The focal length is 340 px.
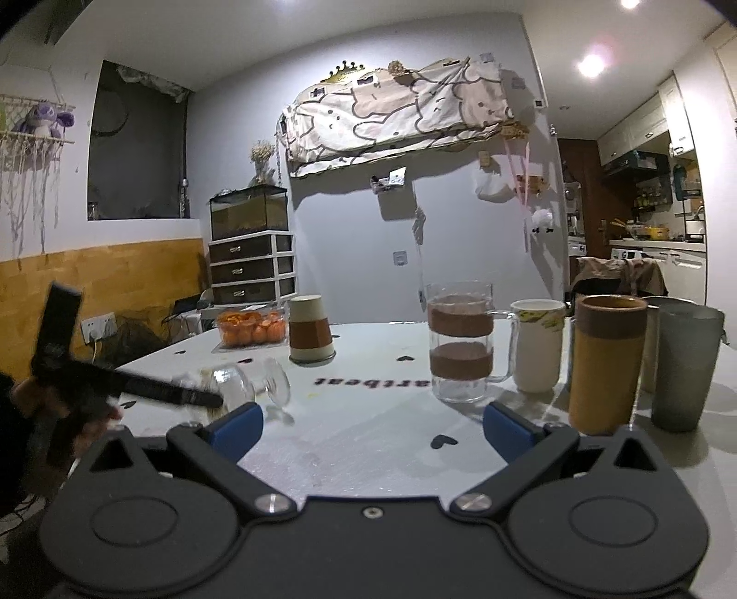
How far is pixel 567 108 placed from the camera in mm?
2023

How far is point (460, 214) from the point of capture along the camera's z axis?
126.4 centimetres

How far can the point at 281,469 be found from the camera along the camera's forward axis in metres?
0.27

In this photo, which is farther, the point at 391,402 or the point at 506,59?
the point at 506,59

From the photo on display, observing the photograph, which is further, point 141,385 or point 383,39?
point 383,39

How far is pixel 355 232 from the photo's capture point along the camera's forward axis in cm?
139.2

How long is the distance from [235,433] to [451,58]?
155.3 cm

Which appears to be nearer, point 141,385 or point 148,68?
point 141,385

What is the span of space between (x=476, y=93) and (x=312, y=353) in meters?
1.19

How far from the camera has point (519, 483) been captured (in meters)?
0.06

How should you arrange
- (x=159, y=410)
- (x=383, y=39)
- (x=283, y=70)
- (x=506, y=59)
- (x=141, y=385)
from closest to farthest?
(x=141, y=385) → (x=159, y=410) → (x=506, y=59) → (x=383, y=39) → (x=283, y=70)

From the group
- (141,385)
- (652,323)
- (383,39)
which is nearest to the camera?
(141,385)

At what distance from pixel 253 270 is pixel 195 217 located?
25.24 inches

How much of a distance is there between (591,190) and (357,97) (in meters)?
2.77

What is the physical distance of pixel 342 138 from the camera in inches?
50.23

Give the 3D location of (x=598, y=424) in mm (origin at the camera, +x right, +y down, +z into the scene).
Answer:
(202, 95, 254)

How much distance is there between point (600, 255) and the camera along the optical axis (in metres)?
2.89

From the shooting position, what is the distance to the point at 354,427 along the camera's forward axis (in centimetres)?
34.0

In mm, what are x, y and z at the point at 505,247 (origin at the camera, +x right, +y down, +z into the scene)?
(497, -279, 1241)

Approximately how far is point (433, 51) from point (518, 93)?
0.41m

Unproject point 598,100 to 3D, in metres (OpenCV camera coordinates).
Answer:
(1.657, -1.634, 1.754)

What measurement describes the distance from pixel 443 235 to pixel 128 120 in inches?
62.81

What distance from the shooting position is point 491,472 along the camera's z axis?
0.792 ft
